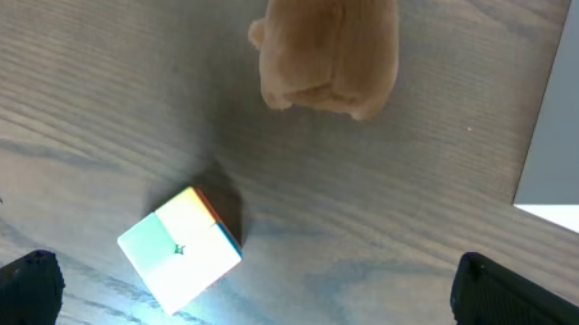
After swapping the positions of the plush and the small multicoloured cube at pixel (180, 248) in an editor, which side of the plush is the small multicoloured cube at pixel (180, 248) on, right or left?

Right

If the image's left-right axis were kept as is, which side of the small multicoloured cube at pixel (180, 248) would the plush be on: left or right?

Right

